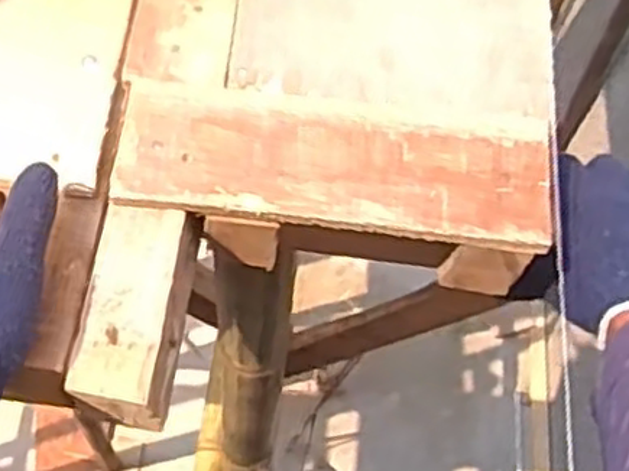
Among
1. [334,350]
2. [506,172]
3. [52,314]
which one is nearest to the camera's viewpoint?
[52,314]

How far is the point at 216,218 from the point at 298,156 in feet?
0.202

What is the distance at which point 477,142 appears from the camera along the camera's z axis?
551mm

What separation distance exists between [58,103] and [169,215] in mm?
102

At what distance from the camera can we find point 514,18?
59.7 centimetres

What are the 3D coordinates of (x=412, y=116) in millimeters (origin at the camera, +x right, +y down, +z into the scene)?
(60, -73, 554)

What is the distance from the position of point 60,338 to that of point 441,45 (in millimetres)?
303

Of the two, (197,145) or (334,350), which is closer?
(197,145)

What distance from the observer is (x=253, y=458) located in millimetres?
1237

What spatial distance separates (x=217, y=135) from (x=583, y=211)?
244 mm

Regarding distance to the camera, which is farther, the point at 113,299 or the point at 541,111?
the point at 541,111

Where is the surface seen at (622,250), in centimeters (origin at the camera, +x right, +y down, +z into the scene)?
(19.0, 0.9, 56.3)

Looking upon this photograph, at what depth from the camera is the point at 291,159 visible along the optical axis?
0.532m

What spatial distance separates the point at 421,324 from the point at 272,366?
15.5 cm

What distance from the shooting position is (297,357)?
1037 mm

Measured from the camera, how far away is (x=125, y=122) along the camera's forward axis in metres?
0.536

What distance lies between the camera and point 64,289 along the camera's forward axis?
0.493 m

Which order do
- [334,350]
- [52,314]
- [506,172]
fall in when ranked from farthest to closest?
[334,350]
[506,172]
[52,314]

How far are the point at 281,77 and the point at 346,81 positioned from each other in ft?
0.135

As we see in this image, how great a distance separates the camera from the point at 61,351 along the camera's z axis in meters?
0.478

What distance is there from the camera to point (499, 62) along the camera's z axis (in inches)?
22.81

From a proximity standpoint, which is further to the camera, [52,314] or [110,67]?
[110,67]

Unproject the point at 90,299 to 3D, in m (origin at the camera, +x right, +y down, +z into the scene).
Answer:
(-0.125, 0.036, 0.495)
